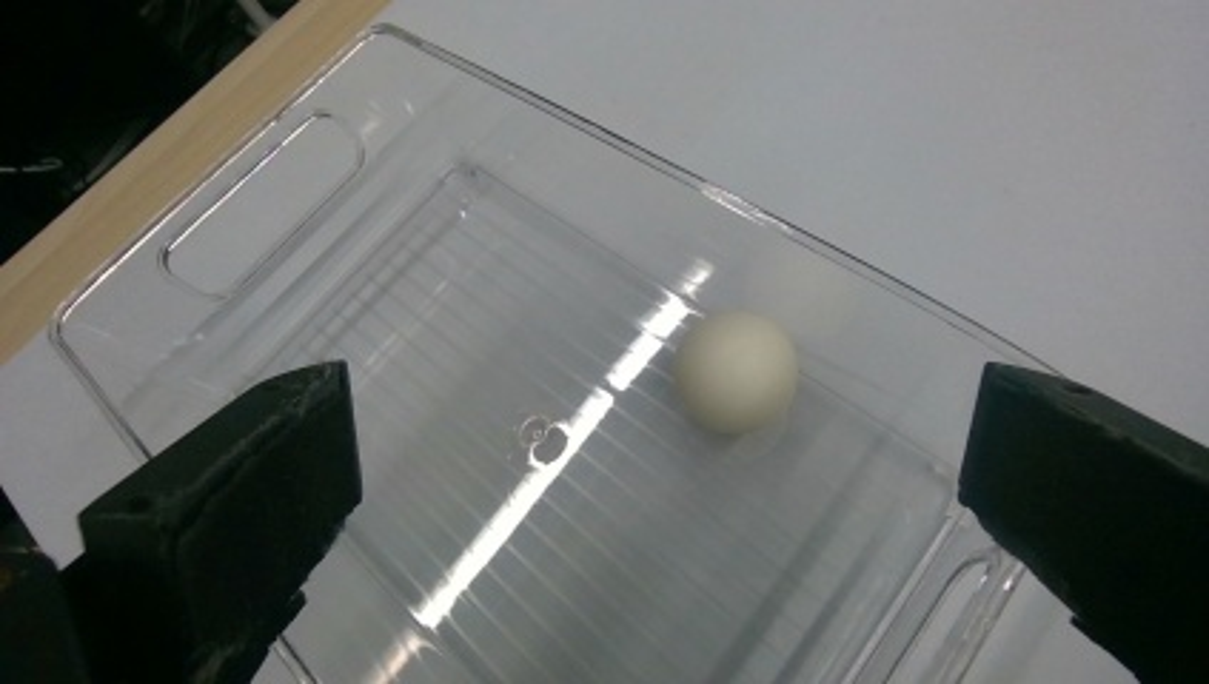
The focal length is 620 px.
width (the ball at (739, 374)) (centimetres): 4.0
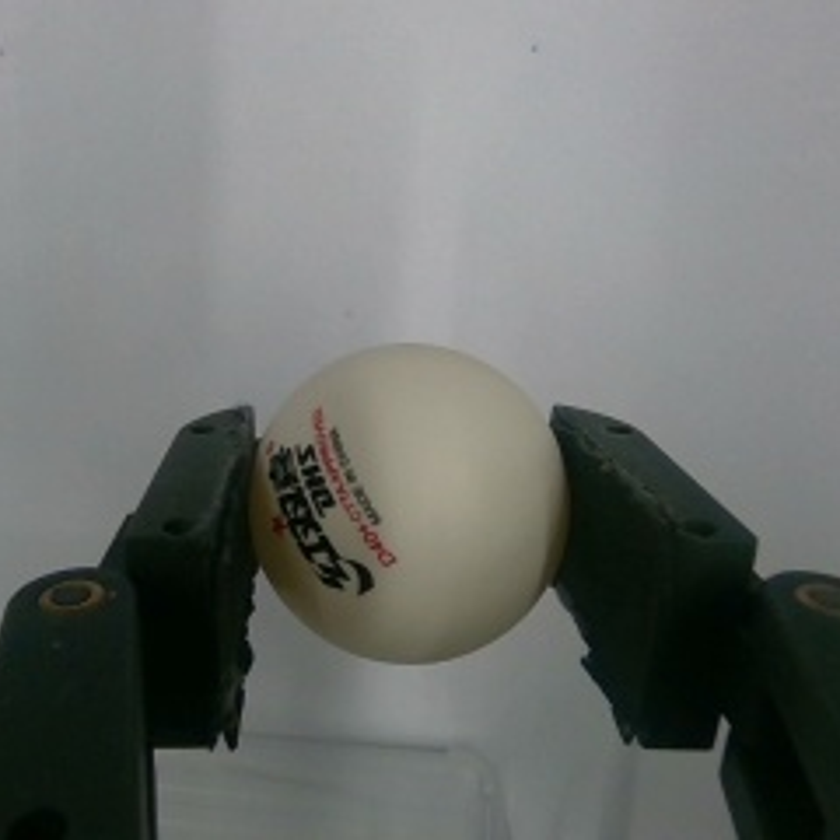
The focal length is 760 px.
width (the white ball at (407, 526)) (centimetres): 3.5
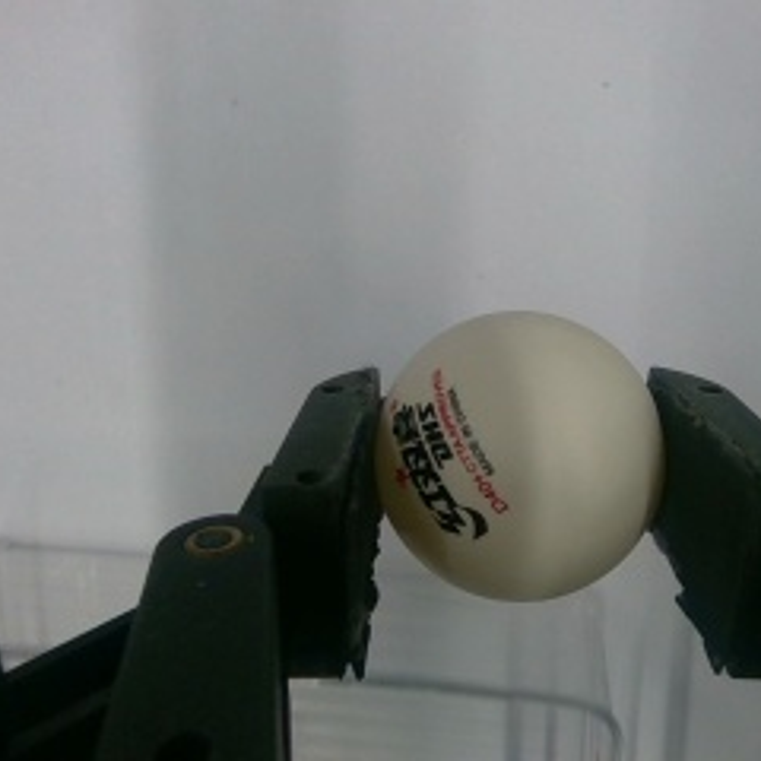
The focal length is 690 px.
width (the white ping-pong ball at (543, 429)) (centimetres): 3.4
